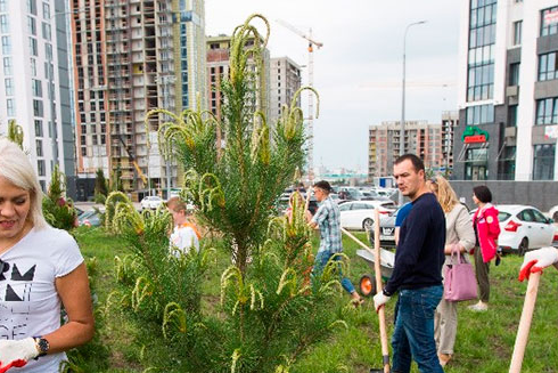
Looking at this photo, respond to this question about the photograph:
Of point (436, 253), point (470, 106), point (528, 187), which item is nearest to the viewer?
point (436, 253)

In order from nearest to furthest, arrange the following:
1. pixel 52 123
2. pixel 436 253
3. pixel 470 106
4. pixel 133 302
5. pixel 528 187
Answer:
pixel 133 302, pixel 436 253, pixel 528 187, pixel 470 106, pixel 52 123

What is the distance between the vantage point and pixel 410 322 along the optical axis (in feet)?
16.4

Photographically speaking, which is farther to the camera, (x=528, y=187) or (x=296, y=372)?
(x=528, y=187)

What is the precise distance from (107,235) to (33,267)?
0.34 metres

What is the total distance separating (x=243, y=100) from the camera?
2.68m

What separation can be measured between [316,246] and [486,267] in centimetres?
572

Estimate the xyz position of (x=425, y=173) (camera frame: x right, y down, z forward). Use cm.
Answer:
(118, -7, 536)

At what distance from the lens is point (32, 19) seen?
232 ft

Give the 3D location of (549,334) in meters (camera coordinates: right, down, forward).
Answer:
(3.36, 1.87, 7.91)

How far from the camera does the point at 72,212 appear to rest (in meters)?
5.16

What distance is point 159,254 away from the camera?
246 centimetres

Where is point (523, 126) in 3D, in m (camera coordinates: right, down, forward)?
(15.67, -3.59, 43.16)

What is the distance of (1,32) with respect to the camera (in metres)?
69.1

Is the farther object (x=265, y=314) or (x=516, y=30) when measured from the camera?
(x=516, y=30)

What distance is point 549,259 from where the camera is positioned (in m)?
3.20

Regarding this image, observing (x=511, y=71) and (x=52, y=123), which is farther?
(x=52, y=123)

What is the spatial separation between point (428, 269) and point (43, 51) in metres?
73.7

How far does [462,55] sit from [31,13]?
4521cm

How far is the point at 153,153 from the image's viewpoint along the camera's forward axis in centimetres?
315

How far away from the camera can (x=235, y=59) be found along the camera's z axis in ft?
8.50

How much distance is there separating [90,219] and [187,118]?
29.2 feet

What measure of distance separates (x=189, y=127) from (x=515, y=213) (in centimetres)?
1682
